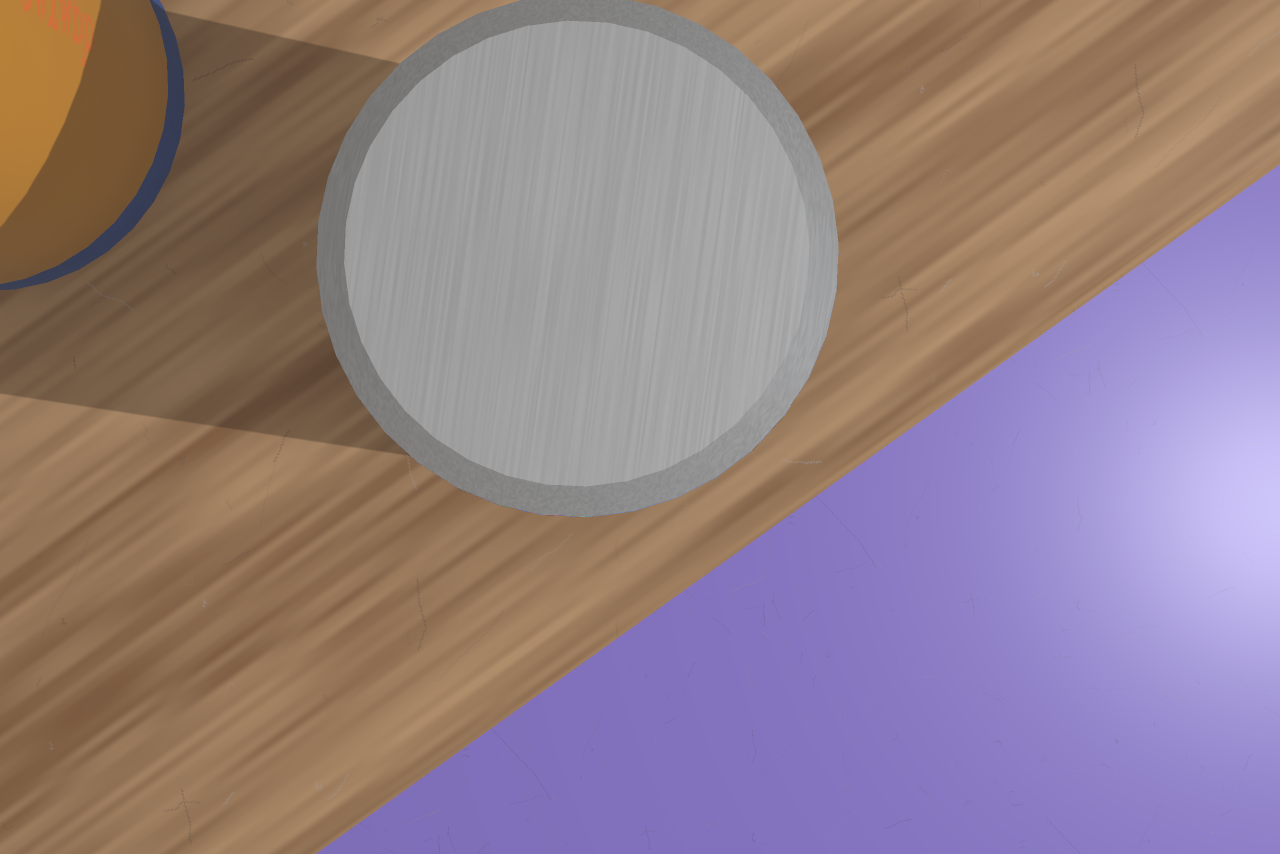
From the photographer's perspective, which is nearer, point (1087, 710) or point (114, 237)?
point (114, 237)

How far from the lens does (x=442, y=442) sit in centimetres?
28.2

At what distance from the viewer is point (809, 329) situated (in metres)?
0.28

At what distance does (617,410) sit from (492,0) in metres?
0.14

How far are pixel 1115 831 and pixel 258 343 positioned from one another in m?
1.00

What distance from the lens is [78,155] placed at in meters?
0.34

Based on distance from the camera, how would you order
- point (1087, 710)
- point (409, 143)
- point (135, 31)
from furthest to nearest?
point (1087, 710)
point (135, 31)
point (409, 143)

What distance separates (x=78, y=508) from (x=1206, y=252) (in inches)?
39.56

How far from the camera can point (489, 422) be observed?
0.28m

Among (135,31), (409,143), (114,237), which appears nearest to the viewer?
(409,143)

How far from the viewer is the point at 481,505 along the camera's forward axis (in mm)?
404

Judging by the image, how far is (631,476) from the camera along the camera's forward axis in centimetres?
28.2

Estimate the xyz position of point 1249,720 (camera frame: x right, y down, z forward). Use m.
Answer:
(0.353, 0.170, 1.309)

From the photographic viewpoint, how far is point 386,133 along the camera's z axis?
0.922 feet

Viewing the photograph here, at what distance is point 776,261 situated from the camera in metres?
0.28

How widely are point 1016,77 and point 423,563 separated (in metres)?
0.14

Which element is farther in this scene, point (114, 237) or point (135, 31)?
point (114, 237)

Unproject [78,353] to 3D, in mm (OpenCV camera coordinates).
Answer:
(-100, -13, 403)

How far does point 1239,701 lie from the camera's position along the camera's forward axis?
1.31m

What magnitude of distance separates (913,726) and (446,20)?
95.8cm

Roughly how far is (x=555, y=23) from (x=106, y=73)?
94mm

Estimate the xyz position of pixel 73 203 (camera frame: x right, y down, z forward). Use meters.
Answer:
(-0.089, -0.035, 0.357)

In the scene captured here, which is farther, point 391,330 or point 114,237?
point 114,237
